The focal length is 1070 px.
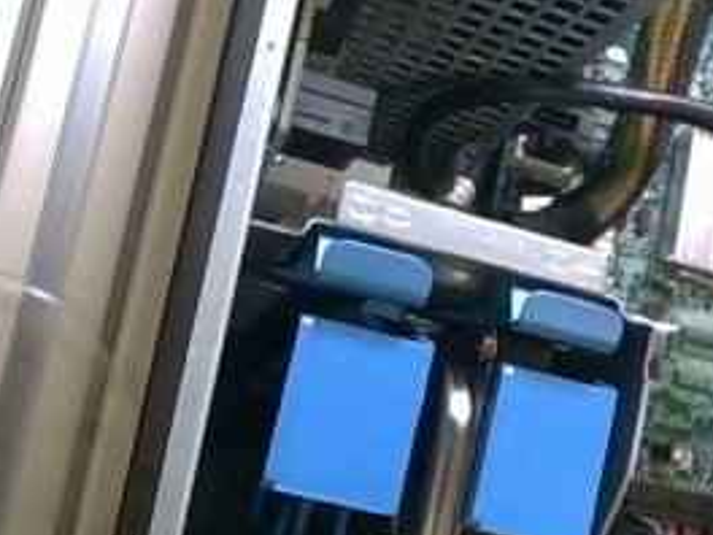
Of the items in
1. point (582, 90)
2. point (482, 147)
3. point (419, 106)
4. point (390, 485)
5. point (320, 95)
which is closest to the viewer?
point (390, 485)

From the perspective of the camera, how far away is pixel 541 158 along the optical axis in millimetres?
307

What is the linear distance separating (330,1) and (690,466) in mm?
194

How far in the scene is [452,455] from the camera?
0.545ft

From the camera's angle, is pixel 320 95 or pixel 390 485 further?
pixel 320 95

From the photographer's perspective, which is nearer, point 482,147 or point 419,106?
point 419,106

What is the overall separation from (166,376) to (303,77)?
6.0 centimetres

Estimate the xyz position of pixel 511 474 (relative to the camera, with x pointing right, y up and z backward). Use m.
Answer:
(0.024, -0.032, -0.161)

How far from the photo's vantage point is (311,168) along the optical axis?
19.8cm

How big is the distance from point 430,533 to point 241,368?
39 millimetres

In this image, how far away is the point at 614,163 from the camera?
244 millimetres

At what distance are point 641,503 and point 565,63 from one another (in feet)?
0.472

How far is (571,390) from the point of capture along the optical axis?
16.5 centimetres

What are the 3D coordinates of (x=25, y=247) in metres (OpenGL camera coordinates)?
(-0.092, 0.005, -0.314)

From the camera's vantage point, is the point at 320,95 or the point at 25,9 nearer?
the point at 320,95

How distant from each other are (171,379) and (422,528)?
49 millimetres

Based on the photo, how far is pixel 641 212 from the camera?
324 millimetres

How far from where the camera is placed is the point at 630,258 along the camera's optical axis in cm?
32.1

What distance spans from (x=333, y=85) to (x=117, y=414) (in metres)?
0.163

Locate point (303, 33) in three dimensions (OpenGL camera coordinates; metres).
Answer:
(-0.008, 0.037, -0.176)

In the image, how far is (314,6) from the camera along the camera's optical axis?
0.185 metres

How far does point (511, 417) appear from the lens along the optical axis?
16.2 centimetres

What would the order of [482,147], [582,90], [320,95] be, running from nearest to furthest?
[320,95] → [582,90] → [482,147]
